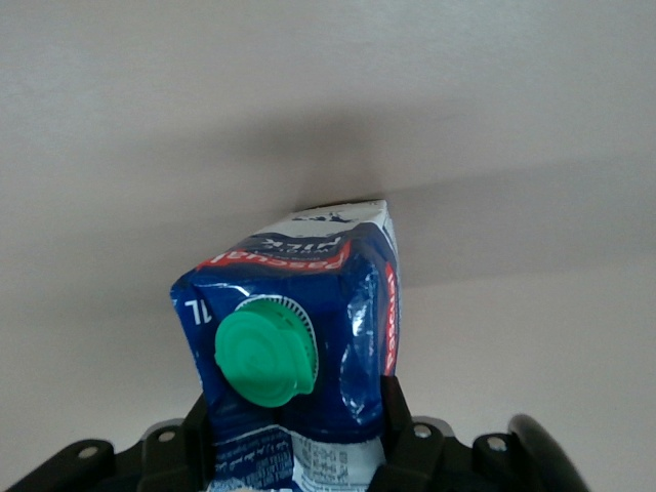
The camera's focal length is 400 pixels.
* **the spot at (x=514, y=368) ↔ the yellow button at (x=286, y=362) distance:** not found
* **the spot at (x=324, y=301) distance from viewpoint:** 4.2 inches
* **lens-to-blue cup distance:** no blue cup in view
* **green cap (x, y):** (x=264, y=356)
* **the spot at (x=166, y=392) depth from viewpoint:** 15.5 inches
* **tape (x, y):** not found
